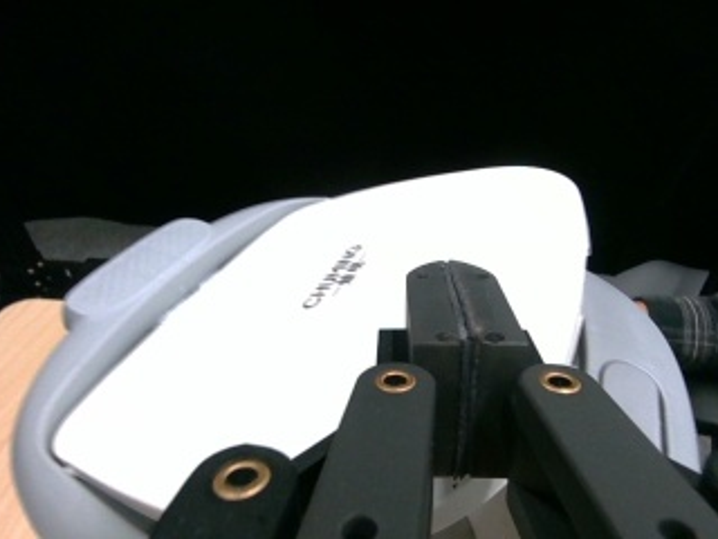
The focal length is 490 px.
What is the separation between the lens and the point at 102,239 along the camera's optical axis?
1.811m

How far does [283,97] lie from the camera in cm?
127.1

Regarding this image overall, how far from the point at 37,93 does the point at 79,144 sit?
16.2 centimetres

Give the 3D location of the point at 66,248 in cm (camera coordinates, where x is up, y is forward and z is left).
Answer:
(7.4, 177.0, 100.3)

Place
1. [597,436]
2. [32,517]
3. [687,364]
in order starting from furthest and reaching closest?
[687,364], [32,517], [597,436]

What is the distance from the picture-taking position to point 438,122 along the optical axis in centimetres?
121.6

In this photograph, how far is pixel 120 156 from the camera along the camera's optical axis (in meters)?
1.516

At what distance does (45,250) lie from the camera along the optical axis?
1766 millimetres

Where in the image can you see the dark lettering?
[333,277]

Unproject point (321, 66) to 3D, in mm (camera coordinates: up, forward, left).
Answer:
(495, 1197, 87)

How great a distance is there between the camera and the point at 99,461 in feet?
0.355

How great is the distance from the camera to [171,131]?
1419mm

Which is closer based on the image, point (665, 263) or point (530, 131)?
point (530, 131)

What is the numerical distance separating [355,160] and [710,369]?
1059mm

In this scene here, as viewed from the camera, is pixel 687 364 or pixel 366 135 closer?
pixel 687 364

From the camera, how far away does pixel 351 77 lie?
1.198 m

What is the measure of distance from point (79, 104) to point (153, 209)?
35.9 cm

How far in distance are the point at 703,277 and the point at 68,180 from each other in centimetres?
195.7
